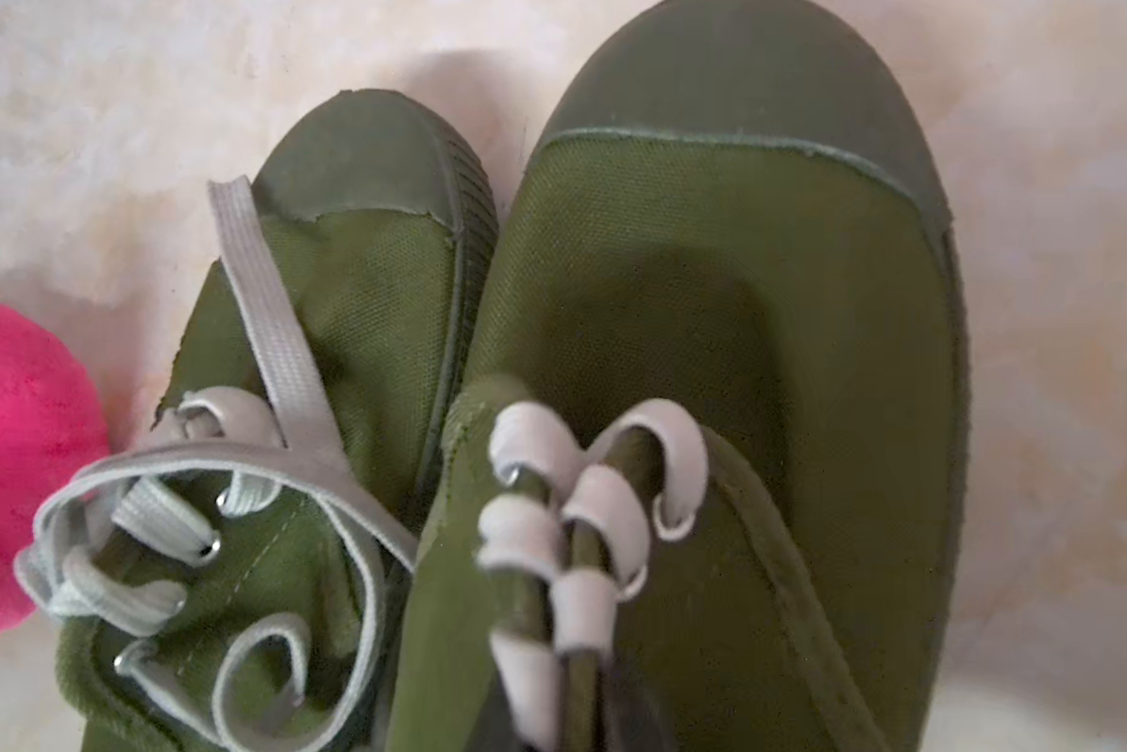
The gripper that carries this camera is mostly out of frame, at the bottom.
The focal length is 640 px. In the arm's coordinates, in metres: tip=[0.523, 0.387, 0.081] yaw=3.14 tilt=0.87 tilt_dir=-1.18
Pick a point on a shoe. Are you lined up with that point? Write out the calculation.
Shoe: at (223, 555)
Going straight down, the gripper lands at: (670, 668)
Error right in the image: about -0.084 m
Error up in the image: about 0.023 m
Image right, in the arm's axes = (cos(yaw), sin(yaw)) = (cos(3.14), sin(3.14)) = (-1.000, 0.002)
Image up, in the arm's axes = (-sin(yaw), cos(yaw)) = (-0.002, -1.000)
Move = error right * image right + error up * image up = -0.084 * (-1.000, 0.002) + 0.023 * (-0.002, -1.000) = (0.084, -0.023) m
Goal = tip + move = (0.523, 0.387) + (0.084, -0.023) = (0.607, 0.364) m
Distance to move = sqrt(0.084^2 + (-0.023)^2) = 0.087 m
Lined up (within 0.02 m)? 0.087 >= 0.02, so no
